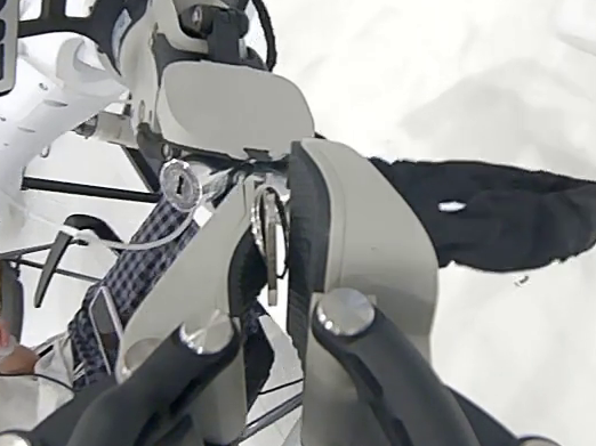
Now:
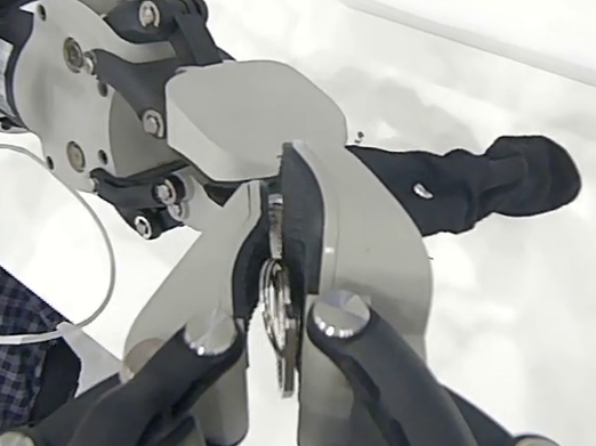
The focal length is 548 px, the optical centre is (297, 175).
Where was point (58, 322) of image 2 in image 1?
[261, 311]
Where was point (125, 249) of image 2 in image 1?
hidden
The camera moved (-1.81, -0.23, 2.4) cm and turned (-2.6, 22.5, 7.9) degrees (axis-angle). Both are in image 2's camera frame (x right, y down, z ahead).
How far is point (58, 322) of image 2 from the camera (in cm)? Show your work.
Match in image 1: (261, 311)
Lens distortion: small
With the camera's turn undone = (261, 311) rotated by (2.6, -22.5, -7.9) degrees = (50, 317)
Parallax in x = 50 - 58 = -8 px, too small to triangulate
Depth by eye: about 71.9 cm
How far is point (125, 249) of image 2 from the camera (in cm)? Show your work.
Match in image 1: hidden, so can't triangulate
Depth by eye: about 52.9 cm
